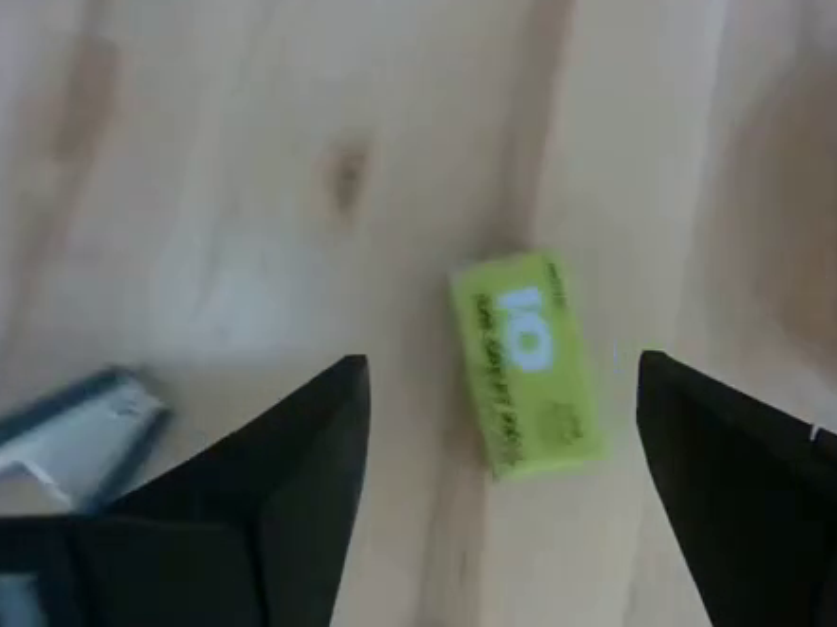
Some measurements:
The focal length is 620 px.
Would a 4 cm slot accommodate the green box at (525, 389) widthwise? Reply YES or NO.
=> YES
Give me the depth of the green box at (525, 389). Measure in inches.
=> 5.5 in
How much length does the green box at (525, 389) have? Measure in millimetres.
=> 50 mm
